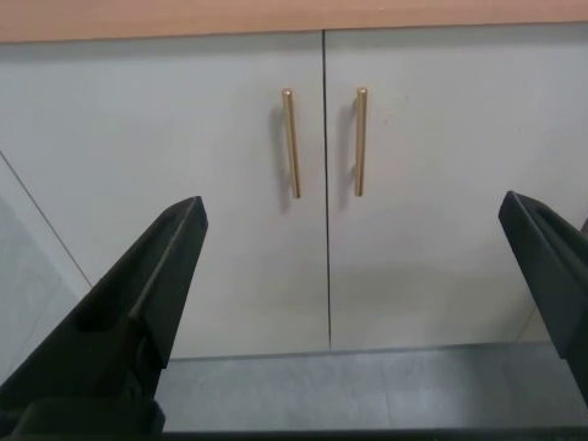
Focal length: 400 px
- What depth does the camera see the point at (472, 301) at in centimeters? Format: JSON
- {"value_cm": 71.2}
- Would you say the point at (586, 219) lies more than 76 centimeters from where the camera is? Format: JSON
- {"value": false}
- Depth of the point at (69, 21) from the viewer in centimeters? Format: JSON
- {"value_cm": 37.7}
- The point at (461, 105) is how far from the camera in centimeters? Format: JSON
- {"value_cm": 44.2}
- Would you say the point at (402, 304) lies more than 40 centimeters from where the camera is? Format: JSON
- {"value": true}
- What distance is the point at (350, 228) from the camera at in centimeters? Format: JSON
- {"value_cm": 58.0}
